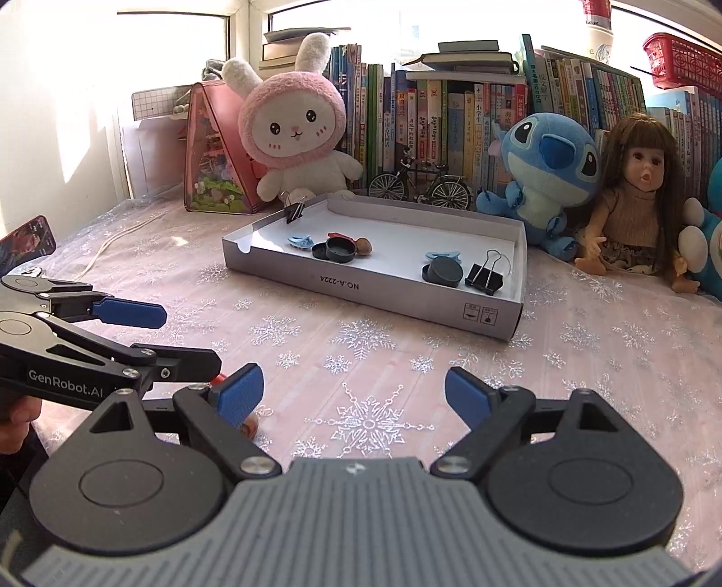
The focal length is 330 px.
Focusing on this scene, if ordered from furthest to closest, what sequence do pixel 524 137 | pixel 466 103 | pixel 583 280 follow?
1. pixel 466 103
2. pixel 524 137
3. pixel 583 280

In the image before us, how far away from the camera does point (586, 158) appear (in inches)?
12.89

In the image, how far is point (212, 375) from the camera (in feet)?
0.58

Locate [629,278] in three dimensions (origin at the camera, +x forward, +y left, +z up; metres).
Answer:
(0.322, -0.345, 0.011)

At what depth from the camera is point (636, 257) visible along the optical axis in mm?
345

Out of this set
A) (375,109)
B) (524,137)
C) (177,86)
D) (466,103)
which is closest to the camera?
(524,137)

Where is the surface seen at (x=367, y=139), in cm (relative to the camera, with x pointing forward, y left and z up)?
(57.6, -1.9, 27.0)

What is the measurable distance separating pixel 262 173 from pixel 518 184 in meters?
0.41

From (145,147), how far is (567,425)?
849 mm

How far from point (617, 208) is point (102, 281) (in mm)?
676

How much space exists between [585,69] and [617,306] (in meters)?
0.42

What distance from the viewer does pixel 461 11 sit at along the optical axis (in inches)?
21.71

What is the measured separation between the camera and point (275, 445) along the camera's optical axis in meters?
0.17

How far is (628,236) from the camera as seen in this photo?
34.0 cm

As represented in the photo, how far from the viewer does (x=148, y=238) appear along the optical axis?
461 mm

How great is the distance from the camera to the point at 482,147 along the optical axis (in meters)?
0.51

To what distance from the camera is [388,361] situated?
0.23 m

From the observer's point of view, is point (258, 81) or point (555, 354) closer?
point (555, 354)

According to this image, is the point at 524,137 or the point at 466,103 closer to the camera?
the point at 524,137

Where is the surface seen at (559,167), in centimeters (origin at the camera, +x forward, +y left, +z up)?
(34.3, -25.1, 14.8)

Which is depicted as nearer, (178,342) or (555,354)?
(555,354)

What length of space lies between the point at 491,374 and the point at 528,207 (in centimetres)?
27.4

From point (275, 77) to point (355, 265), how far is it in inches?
12.28
